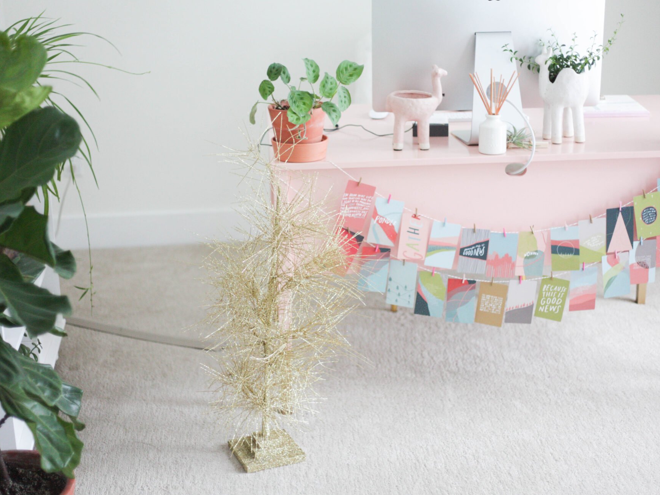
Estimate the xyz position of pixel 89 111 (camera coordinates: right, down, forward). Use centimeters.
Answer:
(-100, -57, 302)

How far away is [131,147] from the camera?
3076 millimetres

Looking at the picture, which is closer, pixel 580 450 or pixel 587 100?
pixel 580 450

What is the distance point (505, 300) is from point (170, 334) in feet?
3.60

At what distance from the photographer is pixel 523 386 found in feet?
6.82

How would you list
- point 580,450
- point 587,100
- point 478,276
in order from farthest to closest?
point 478,276 → point 587,100 → point 580,450

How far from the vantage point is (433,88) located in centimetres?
191

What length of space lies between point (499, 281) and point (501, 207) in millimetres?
704

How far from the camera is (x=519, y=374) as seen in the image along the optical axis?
7.04 ft

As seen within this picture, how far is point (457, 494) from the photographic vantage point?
164 cm

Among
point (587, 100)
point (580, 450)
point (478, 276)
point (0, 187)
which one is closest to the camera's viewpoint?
point (0, 187)

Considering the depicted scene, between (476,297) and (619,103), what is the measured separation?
2.74 feet

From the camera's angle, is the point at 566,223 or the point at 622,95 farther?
the point at 622,95

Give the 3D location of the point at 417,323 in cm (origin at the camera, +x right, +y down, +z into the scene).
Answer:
(29, 25, 246)

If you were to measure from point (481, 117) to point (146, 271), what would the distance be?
1563 millimetres

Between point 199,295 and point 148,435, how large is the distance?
2.88 feet

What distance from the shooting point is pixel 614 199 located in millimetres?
1948

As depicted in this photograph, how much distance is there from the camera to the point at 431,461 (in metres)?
1.76

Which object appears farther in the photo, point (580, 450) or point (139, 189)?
point (139, 189)

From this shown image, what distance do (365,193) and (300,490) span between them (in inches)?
29.4

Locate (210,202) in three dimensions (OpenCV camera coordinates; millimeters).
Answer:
(-529, -197, 3208)

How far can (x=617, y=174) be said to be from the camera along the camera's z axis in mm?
1929

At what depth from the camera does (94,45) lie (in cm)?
293
